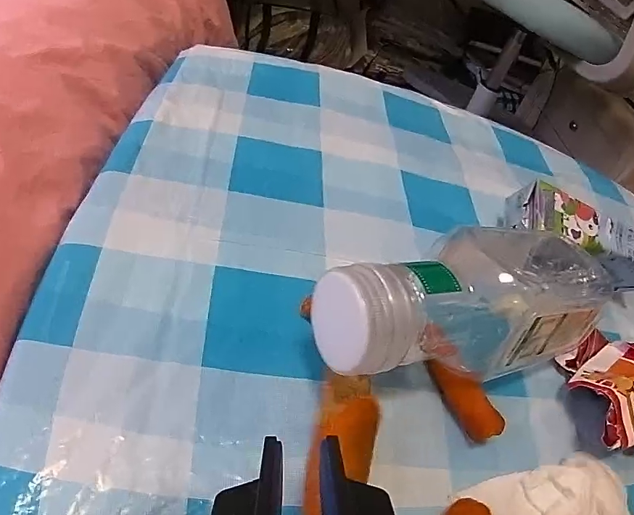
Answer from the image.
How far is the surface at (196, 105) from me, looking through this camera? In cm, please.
approximately 29.3 cm
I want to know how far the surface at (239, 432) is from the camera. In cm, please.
approximately 16.3 cm
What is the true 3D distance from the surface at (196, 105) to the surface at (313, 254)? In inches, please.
approximately 5.8 in
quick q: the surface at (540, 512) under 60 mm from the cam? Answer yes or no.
no
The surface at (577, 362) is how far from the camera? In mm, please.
approximately 227 mm
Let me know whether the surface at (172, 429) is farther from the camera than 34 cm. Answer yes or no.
no
